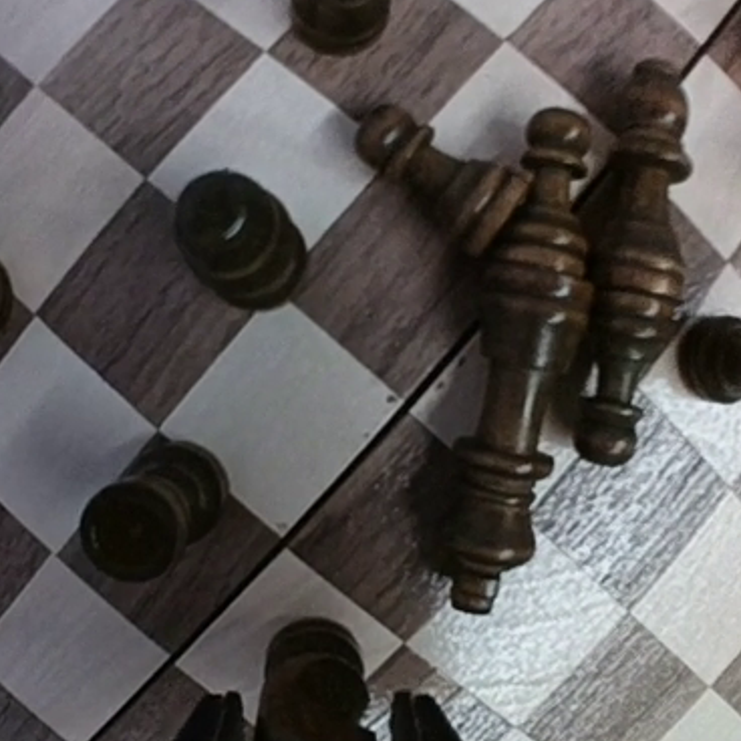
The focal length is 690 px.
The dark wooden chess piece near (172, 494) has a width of 0.012 m.
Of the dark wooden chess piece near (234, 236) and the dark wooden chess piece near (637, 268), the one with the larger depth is the dark wooden chess piece near (637, 268).
